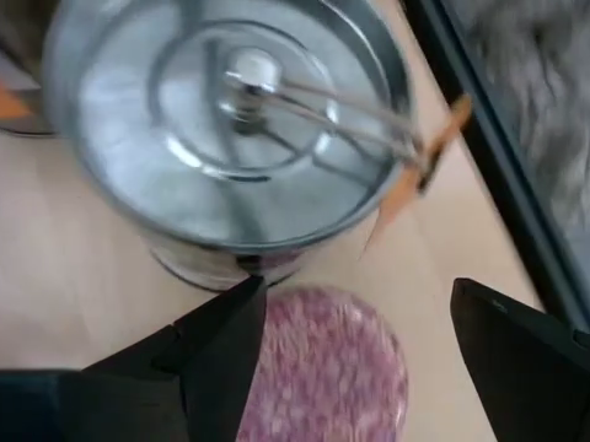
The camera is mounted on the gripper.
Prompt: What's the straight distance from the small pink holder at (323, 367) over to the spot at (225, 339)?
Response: The 3D distance between the small pink holder at (323, 367) and the spot at (225, 339) comes to 2.4 in.

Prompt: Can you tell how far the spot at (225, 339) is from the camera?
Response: Along the camera's viewing axis, the spot at (225, 339) is 3.0 in out.

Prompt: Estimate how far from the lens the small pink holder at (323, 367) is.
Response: In camera coordinates, the small pink holder at (323, 367) has a depth of 5.0 in.

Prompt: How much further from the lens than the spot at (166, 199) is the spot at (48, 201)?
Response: Relative to the spot at (166, 199), the spot at (48, 201) is further back by 3.0 in.

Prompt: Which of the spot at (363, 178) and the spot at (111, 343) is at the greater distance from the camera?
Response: Measured from the camera, the farther of the spot at (363, 178) and the spot at (111, 343) is the spot at (111, 343).

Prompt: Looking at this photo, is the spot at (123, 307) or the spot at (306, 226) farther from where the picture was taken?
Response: Between the spot at (123, 307) and the spot at (306, 226), the one lying at greater depth is the spot at (123, 307).

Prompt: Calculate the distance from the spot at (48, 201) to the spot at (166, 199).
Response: Straight-line distance, the spot at (48, 201) to the spot at (166, 199): 4.1 in.

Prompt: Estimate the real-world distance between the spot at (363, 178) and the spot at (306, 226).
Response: In the real scene, the spot at (363, 178) and the spot at (306, 226) are separated by 0.7 in, point to point.

